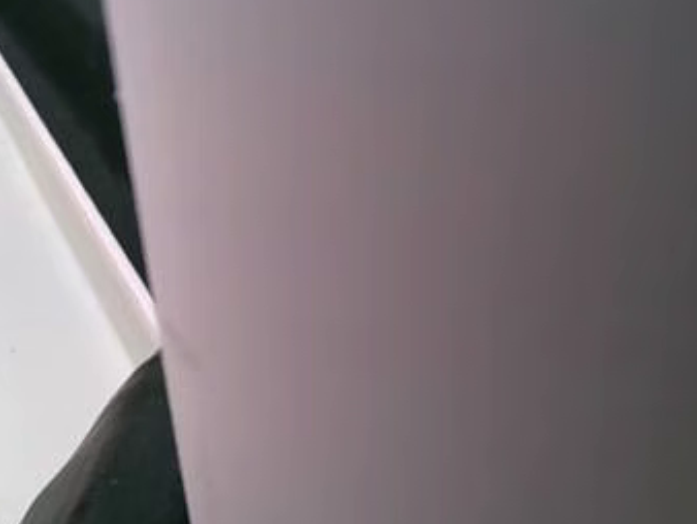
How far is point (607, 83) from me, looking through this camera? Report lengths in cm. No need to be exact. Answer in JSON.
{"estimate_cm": 4}

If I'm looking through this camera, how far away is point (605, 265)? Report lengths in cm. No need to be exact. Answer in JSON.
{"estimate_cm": 5}

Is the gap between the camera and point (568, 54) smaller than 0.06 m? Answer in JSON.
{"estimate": true}

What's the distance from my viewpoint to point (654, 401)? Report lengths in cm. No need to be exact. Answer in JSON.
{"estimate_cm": 5}

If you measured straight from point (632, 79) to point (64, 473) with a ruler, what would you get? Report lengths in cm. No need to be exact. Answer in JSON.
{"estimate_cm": 5}

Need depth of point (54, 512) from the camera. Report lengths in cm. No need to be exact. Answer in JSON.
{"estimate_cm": 6}

